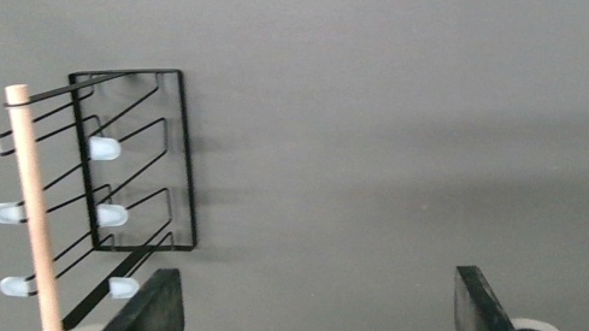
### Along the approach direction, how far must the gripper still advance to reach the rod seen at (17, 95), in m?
Roughly 0.21m.

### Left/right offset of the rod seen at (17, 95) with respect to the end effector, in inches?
Left by 10in.

